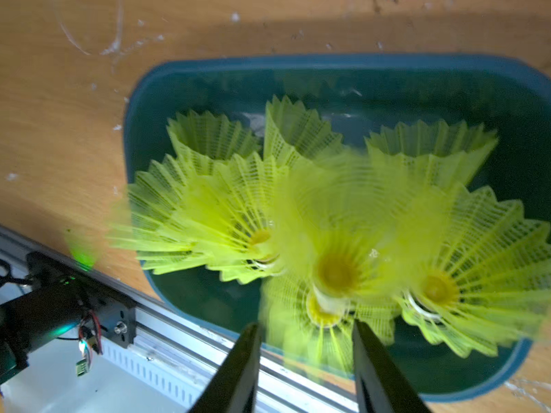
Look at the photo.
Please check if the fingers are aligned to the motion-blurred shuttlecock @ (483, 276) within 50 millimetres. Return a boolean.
False
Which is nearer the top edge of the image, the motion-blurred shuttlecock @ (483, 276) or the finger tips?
The motion-blurred shuttlecock @ (483, 276)
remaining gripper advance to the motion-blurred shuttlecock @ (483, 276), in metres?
0.020
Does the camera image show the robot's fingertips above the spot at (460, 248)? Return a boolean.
False
